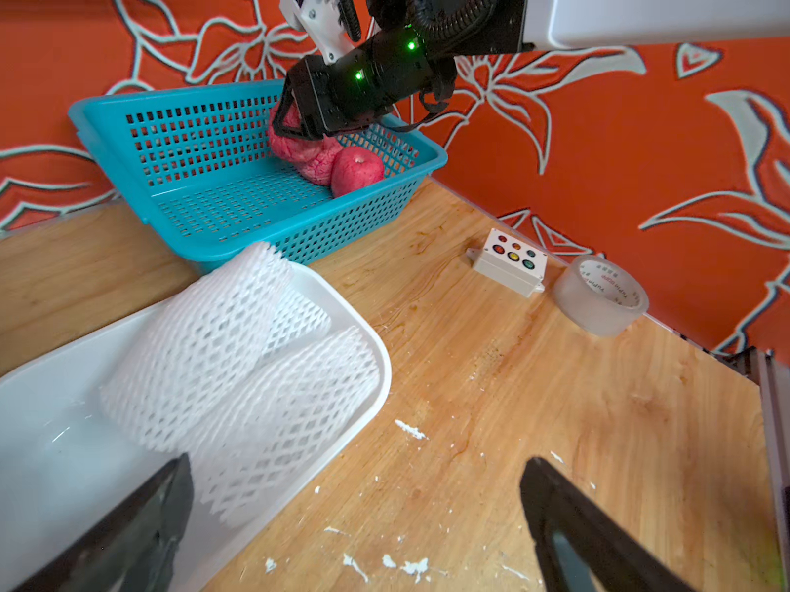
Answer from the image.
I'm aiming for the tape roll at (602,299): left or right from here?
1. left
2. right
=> 2.
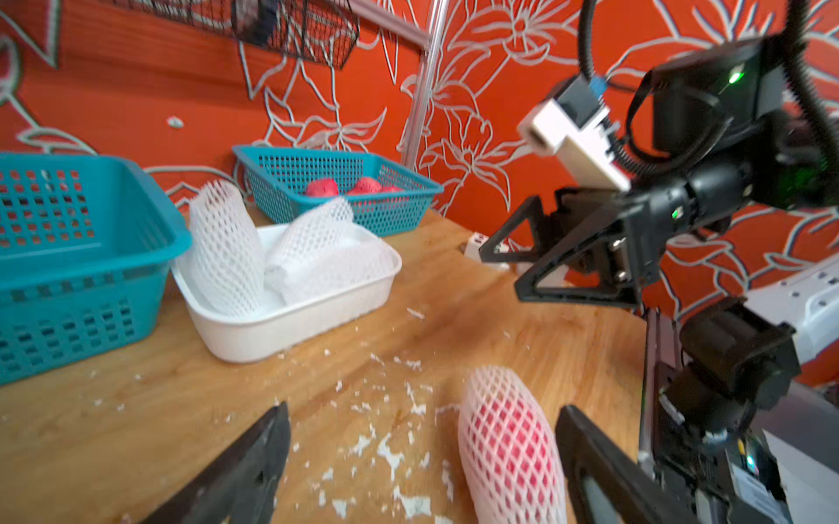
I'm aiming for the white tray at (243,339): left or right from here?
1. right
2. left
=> 2.
